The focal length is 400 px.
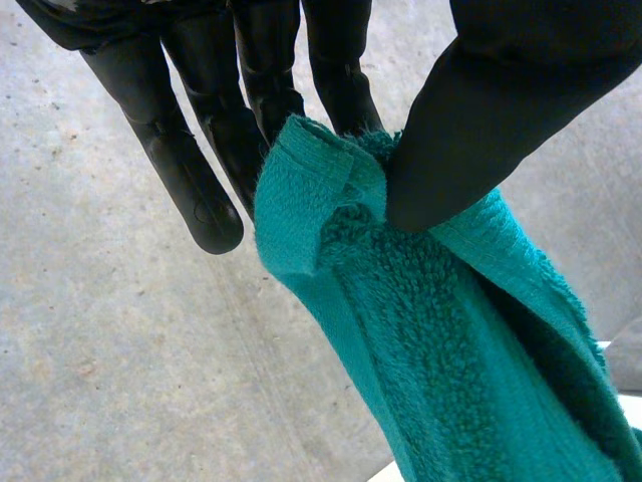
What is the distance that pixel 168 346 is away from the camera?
2.198ft

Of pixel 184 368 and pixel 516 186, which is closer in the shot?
pixel 184 368

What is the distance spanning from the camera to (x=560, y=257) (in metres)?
1.07

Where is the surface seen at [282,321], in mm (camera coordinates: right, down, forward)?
(-75, 147, 751)

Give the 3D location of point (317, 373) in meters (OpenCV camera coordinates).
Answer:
(-0.009, 0.246, 0.752)

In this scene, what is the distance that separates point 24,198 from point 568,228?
4.179ft

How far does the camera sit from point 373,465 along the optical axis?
74.8 cm

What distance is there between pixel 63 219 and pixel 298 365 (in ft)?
1.58

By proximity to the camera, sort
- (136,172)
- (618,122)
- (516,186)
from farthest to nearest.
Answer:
1. (618,122)
2. (516,186)
3. (136,172)

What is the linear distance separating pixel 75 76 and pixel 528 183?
1.10 m

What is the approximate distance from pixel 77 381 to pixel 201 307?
0.708 ft

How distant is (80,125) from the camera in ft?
2.29

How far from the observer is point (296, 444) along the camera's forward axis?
708 mm

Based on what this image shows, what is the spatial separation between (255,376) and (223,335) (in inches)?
3.67

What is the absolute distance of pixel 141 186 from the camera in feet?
2.35

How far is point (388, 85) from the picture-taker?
97.8 cm

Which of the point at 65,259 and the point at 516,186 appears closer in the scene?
the point at 65,259

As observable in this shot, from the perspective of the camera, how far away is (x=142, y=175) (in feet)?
2.36

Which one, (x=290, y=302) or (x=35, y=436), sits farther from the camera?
(x=290, y=302)

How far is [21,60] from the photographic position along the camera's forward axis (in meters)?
0.69

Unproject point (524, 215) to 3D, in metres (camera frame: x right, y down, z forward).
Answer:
(0.543, -0.078, 1.053)

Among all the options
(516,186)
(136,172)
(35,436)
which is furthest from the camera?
(516,186)

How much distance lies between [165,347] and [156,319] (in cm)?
5.0
